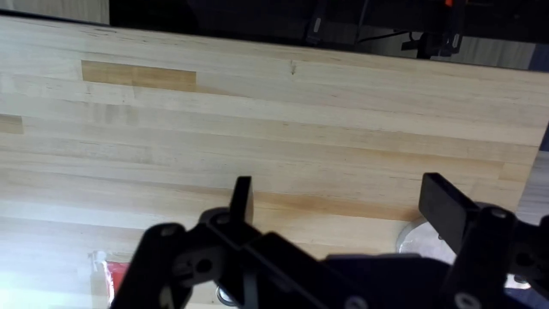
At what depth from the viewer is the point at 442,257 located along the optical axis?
1.980ft

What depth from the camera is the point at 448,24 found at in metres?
0.47

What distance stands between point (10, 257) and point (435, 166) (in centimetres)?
84.0

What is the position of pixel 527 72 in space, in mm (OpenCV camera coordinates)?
(410, -135, 514)

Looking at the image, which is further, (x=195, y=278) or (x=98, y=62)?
(x=98, y=62)

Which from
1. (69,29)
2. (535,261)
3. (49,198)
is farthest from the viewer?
(49,198)

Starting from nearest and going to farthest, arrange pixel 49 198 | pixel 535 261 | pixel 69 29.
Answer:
pixel 535 261, pixel 69 29, pixel 49 198

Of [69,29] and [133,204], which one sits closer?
[69,29]

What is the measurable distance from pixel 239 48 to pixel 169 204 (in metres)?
0.31

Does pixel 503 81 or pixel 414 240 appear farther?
pixel 414 240

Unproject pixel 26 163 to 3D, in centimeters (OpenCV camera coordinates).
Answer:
(-45.1, 1.5, 56.8)

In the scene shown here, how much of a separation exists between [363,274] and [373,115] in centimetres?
47.6

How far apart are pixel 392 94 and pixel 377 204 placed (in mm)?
202

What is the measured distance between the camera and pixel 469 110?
532mm

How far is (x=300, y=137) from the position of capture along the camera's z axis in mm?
547

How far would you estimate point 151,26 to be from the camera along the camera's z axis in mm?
514

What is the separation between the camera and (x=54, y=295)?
0.66 m

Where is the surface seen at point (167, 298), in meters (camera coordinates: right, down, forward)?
(-0.030, 0.038, 0.085)

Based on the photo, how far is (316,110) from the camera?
533 mm

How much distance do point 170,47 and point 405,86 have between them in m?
0.39

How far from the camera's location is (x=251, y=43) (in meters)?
0.50

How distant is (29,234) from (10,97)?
0.872 feet

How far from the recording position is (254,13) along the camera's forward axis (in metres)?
0.51
